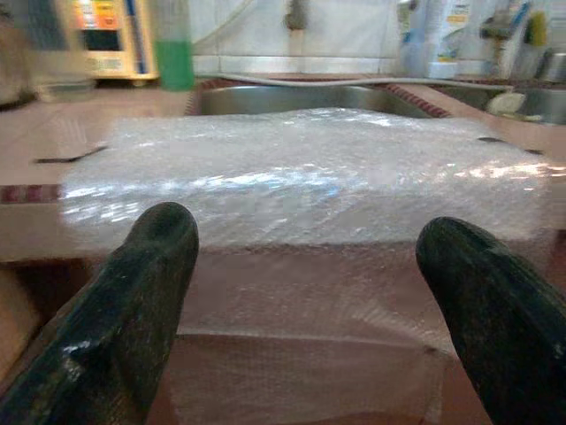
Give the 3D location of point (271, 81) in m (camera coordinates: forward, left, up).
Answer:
(0.739, 0.028, 0.273)

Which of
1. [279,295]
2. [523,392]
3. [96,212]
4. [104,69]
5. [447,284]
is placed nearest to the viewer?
[523,392]

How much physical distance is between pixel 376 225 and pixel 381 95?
51.2 centimetres

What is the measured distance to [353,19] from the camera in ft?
2.58

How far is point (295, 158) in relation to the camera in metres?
0.34

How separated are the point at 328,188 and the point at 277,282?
11.9cm

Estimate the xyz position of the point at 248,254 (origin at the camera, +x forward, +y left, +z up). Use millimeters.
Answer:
(338, 34, -39)

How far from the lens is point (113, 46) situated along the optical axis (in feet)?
1.90

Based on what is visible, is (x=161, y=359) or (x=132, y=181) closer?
(x=161, y=359)

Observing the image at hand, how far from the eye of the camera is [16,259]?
0.34 metres

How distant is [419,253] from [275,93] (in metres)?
0.70

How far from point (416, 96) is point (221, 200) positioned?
52.1 centimetres

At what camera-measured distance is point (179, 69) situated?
0.61m

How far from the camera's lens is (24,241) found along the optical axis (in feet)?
1.07

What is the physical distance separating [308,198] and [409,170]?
10.7 centimetres

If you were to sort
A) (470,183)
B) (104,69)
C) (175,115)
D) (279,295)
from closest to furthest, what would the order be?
1. (470,183)
2. (279,295)
3. (175,115)
4. (104,69)

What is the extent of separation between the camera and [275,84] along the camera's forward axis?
74.1 centimetres

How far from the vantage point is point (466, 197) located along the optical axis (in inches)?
13.42

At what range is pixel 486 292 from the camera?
72 mm

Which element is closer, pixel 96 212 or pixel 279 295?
pixel 96 212

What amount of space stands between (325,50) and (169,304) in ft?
2.74

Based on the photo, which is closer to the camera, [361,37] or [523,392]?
[523,392]

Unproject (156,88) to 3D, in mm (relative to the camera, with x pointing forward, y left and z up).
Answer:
(646, 233, 228)
